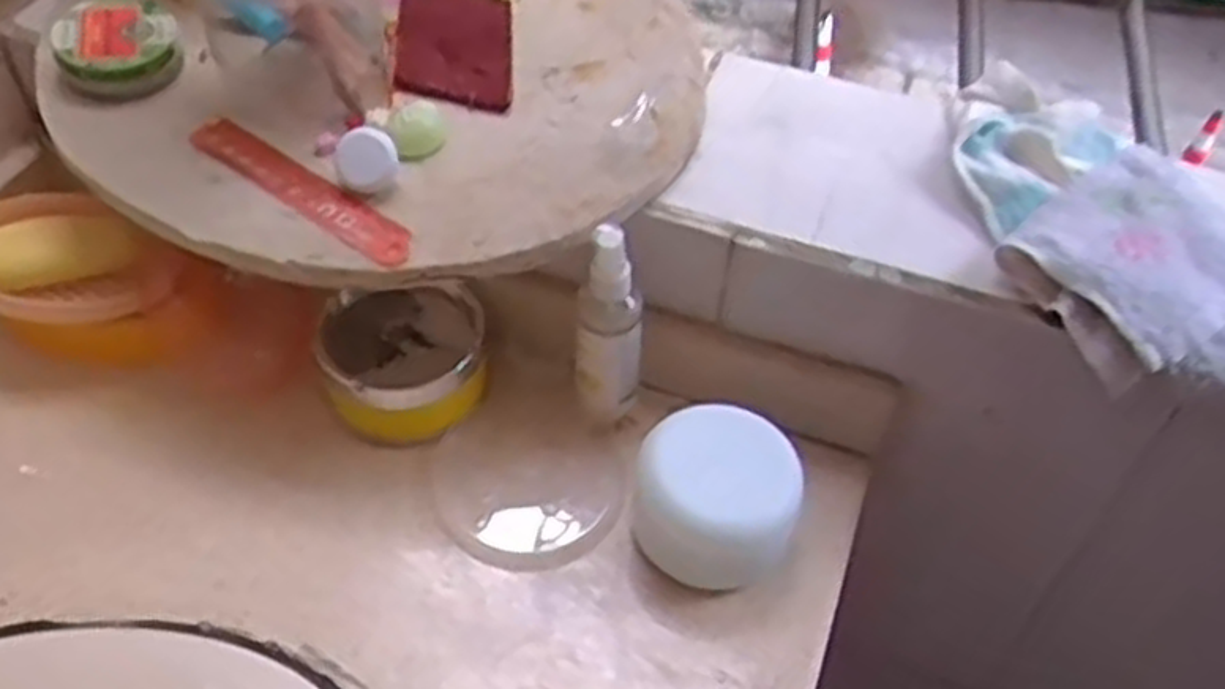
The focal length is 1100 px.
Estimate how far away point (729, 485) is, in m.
0.58
